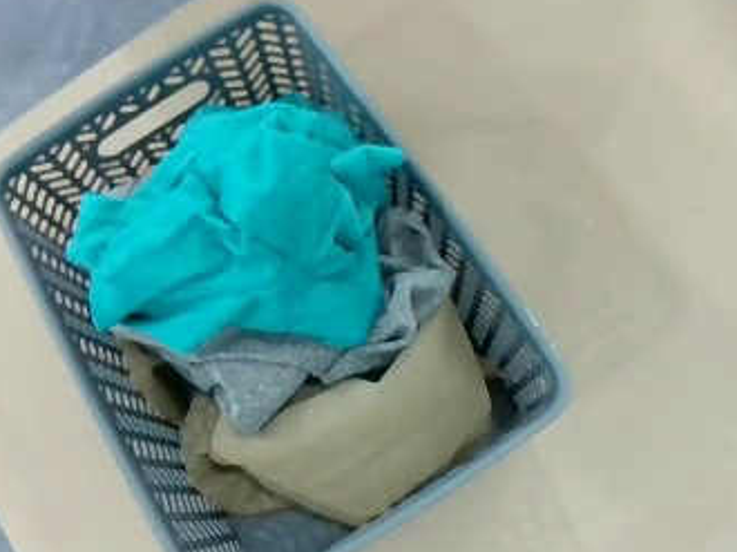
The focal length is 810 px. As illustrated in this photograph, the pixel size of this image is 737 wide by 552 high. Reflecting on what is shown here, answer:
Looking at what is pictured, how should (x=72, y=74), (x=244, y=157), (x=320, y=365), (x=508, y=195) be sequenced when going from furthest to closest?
1. (x=72, y=74)
2. (x=508, y=195)
3. (x=320, y=365)
4. (x=244, y=157)

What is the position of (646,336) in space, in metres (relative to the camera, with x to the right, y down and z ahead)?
(0.189, 0.039, 0.528)

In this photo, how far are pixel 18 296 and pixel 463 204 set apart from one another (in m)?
0.335

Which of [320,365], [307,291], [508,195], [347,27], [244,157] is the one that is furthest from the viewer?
[347,27]

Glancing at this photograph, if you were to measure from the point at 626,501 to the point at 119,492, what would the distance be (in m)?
0.341

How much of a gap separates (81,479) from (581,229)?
0.389m

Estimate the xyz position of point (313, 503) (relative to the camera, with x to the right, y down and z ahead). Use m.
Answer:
(-0.030, 0.131, 0.455)

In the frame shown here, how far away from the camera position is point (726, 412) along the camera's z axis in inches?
20.05

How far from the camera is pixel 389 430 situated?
424mm

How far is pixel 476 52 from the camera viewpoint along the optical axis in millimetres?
597

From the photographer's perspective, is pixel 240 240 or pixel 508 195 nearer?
pixel 240 240

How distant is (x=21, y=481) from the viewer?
0.529 metres

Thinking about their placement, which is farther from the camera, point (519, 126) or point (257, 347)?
point (519, 126)

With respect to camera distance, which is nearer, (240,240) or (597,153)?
(240,240)

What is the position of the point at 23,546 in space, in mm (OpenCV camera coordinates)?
(-241, 193, 516)

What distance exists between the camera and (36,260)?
45.5cm

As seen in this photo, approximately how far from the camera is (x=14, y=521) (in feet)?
1.709

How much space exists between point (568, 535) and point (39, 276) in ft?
1.203

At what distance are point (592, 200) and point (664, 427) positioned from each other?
164 mm

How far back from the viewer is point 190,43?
47.2cm

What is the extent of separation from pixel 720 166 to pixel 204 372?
1.303 ft

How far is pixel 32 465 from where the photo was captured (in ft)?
1.747

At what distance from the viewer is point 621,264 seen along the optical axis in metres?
0.543
